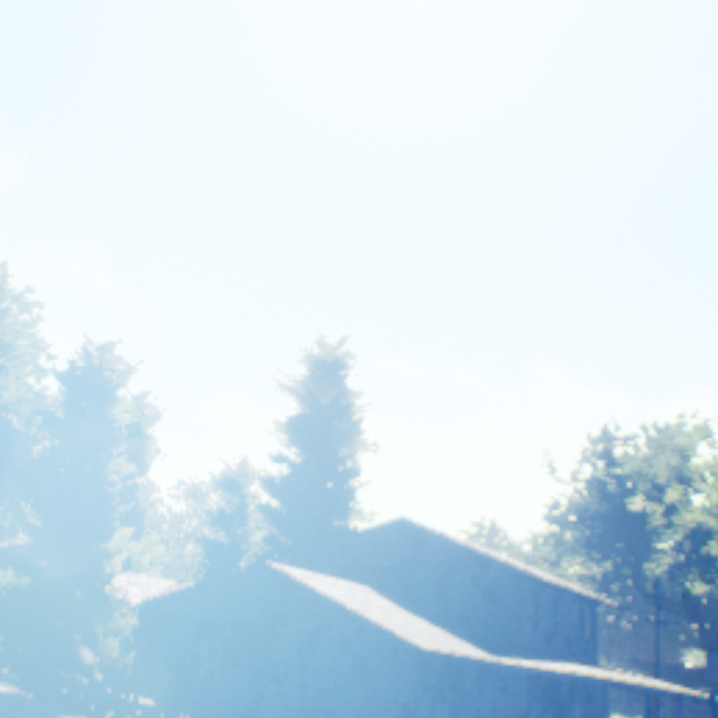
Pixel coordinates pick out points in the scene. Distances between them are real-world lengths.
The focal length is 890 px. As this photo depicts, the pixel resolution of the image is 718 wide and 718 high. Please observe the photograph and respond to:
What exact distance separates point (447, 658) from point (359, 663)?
432cm

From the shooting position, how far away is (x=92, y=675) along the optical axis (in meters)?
35.0

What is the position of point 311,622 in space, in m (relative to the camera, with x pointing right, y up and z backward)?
(-1.98, -9.44, -32.04)

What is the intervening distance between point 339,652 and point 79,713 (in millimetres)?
10370

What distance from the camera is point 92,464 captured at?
123 feet

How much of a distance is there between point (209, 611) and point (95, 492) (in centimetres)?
727

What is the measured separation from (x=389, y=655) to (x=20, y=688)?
17941mm

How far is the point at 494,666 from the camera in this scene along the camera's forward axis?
33.7m

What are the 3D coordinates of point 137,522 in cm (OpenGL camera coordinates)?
(-1713, -1252, -6518)

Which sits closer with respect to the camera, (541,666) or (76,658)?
(541,666)

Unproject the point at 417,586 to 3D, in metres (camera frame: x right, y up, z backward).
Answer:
(2.10, -10.28, -41.51)

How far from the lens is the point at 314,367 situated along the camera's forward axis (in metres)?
65.4

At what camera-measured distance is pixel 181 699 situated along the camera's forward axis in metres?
33.6

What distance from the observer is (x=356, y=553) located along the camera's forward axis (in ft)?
143

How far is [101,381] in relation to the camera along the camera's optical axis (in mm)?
37905

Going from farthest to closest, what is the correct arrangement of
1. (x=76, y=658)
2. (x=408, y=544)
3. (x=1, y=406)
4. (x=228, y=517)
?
(x=228, y=517) → (x=1, y=406) → (x=408, y=544) → (x=76, y=658)

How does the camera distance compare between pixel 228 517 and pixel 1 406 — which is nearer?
pixel 1 406

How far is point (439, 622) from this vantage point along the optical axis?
37741 mm

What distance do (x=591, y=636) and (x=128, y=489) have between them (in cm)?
3430

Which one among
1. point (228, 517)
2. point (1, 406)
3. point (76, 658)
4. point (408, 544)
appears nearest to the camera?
point (76, 658)

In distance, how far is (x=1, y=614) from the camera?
34.7 metres

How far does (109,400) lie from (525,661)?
19714mm
